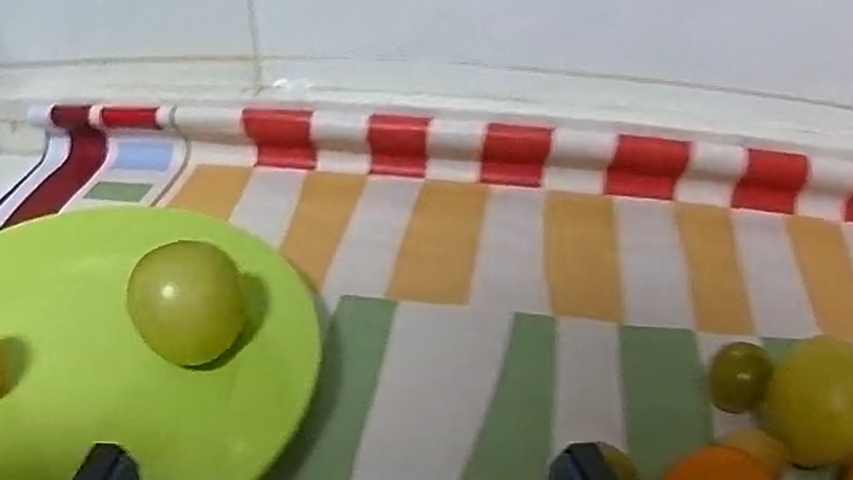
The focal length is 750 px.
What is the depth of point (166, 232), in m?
0.366
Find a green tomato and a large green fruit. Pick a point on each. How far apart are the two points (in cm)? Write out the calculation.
Green tomato: at (182, 296), depth ≈ 28.2 cm
Large green fruit: at (828, 394), depth ≈ 22.1 cm
Gap in the image plane ≈ 23.5 cm
Depth gap = 28.2 - 22.1 = 6.1 cm
Straight-line distance = √(gap in the image plane² + depth gap²) = √(23.5² + 6.1²) = 24.3 cm
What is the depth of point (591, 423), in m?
0.272
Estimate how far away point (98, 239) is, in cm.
36.6
